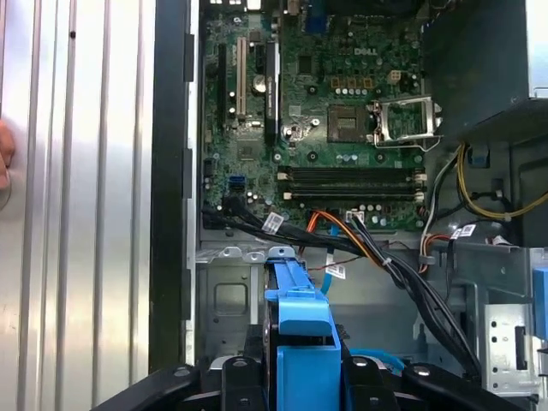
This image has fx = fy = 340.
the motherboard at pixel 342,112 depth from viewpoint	14.8 in.
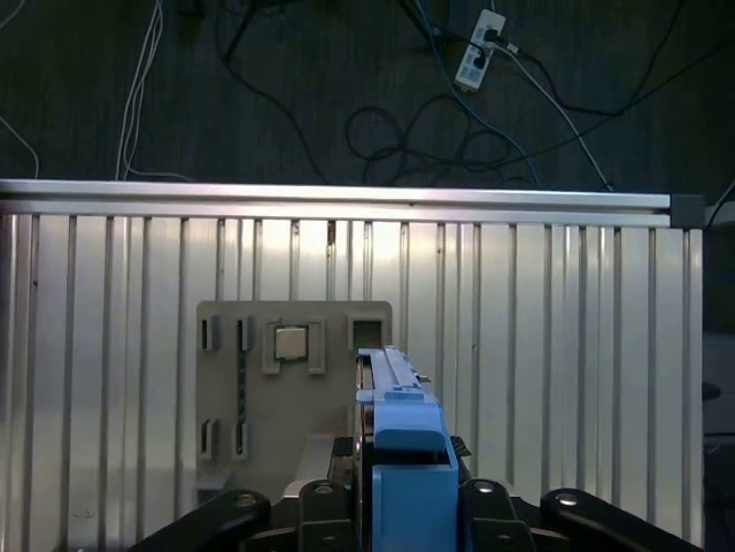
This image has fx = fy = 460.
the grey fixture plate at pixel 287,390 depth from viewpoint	19.0 in.
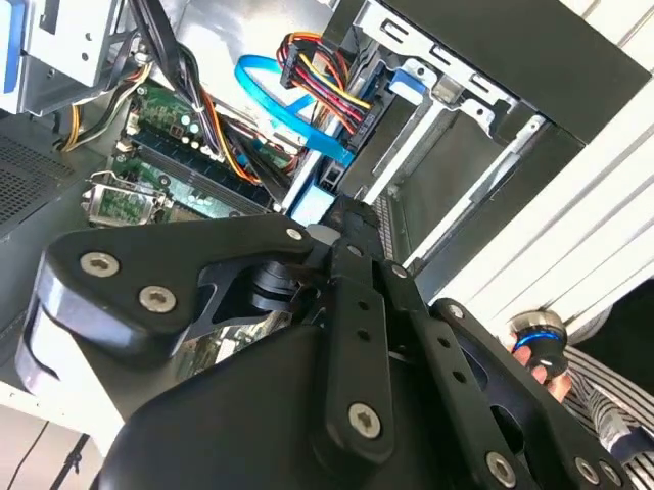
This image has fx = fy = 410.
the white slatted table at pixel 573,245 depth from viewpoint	16.4 in.
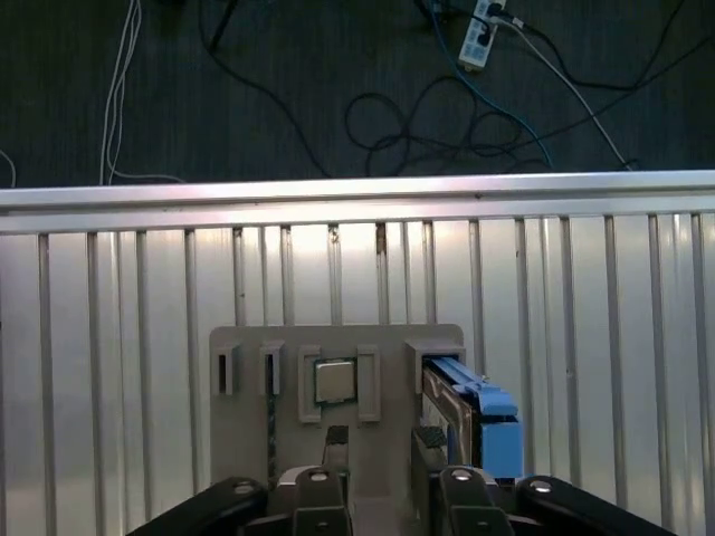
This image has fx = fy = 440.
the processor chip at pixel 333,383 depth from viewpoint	13.9 in.
